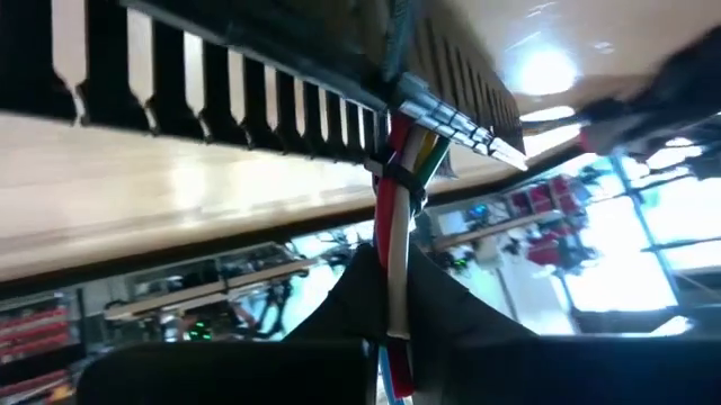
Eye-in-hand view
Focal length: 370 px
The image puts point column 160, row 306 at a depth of 227.5 cm.
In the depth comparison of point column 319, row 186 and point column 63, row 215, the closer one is point column 63, row 215.
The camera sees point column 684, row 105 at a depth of 32.2 cm.
